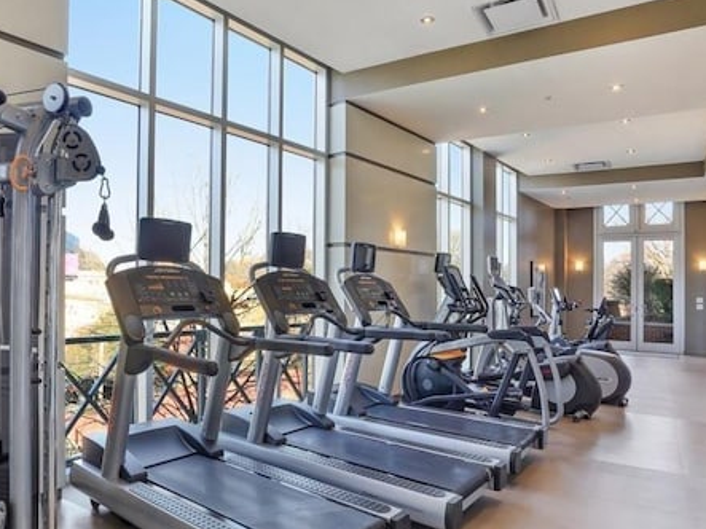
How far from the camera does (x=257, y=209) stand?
5549mm

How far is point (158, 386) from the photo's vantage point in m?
4.86

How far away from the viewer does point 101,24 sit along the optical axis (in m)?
4.22

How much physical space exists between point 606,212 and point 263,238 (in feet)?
36.6

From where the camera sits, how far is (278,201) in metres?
5.81

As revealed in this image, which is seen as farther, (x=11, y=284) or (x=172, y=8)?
(x=172, y=8)

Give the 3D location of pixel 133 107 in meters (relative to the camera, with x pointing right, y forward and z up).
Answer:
(-1.81, 4.43, 1.28)

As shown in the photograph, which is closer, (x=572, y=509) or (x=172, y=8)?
(x=572, y=509)

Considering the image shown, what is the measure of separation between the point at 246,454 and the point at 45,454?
5.81 ft

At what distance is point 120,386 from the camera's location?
9.64 ft

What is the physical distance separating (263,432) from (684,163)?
994 cm

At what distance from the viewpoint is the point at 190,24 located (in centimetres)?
492

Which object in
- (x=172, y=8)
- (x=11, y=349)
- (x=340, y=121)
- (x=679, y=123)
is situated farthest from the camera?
(x=679, y=123)

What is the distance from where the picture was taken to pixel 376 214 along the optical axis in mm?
6910

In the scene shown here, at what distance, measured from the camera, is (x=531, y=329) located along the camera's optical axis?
195 inches

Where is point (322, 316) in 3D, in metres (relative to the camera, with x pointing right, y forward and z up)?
(-0.24, 4.18, -0.40)

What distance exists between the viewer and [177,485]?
3.00 m

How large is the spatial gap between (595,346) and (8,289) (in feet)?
23.8

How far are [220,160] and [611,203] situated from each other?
11.2 m

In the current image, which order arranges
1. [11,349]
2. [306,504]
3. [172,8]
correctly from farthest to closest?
[172,8]
[306,504]
[11,349]

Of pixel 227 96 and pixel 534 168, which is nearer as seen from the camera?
pixel 227 96

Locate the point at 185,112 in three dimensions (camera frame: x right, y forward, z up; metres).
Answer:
(-1.48, 4.77, 1.34)

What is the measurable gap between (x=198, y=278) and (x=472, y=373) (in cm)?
421
